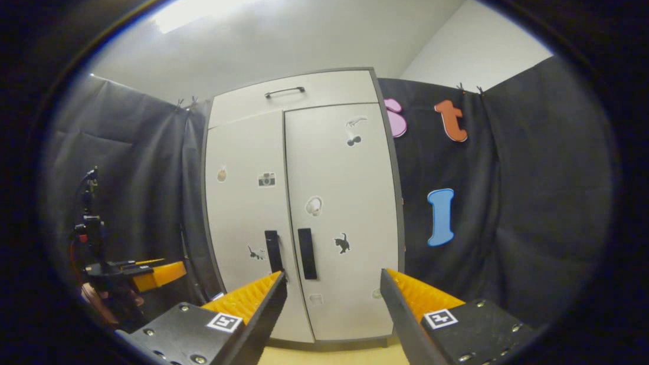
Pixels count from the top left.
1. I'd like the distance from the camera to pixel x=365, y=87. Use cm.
approx. 48.3 centimetres
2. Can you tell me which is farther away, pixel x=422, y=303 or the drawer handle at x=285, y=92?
the drawer handle at x=285, y=92
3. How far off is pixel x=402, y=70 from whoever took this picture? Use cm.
approx. 211.4 centimetres
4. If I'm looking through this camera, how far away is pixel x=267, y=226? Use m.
approx. 0.450 metres
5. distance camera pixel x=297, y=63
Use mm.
approx. 1859 millimetres
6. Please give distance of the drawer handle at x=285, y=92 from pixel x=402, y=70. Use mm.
approx. 2529 millimetres
